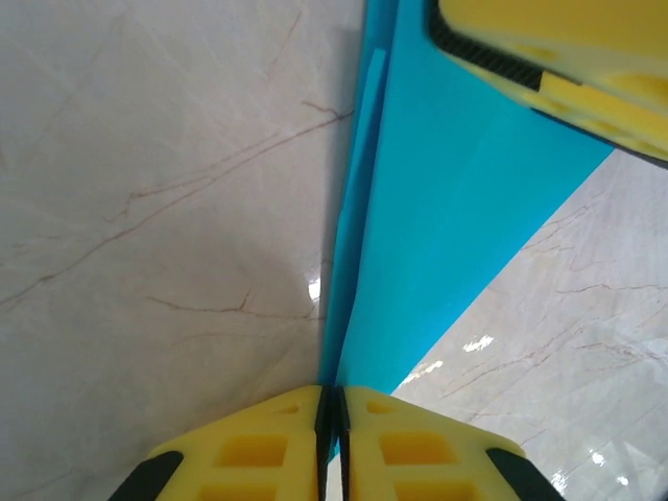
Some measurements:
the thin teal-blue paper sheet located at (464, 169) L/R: right
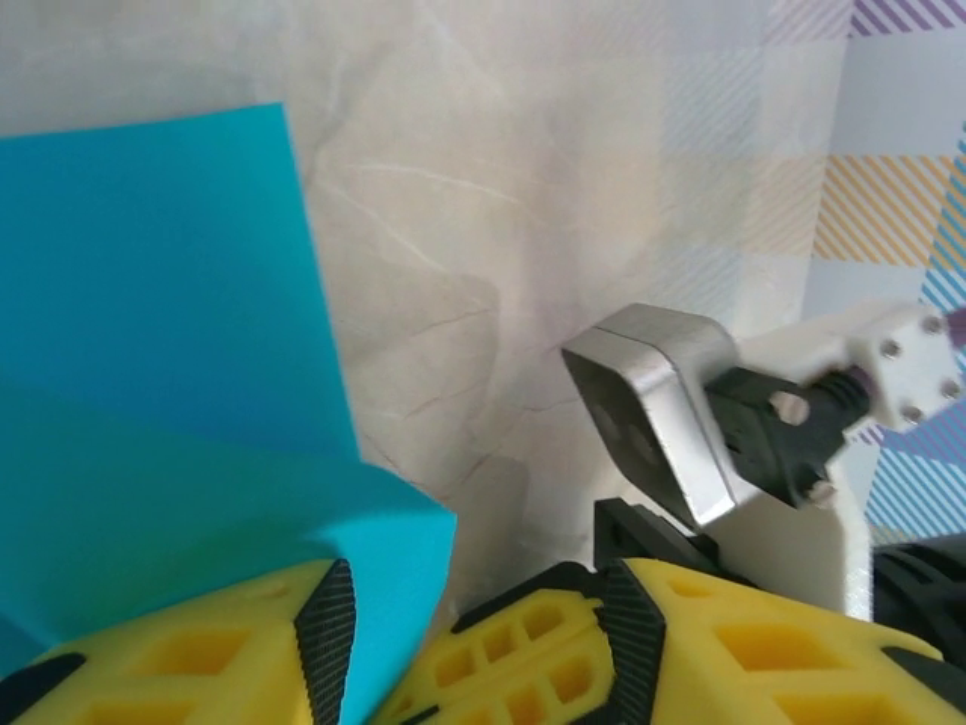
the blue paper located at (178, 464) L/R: left
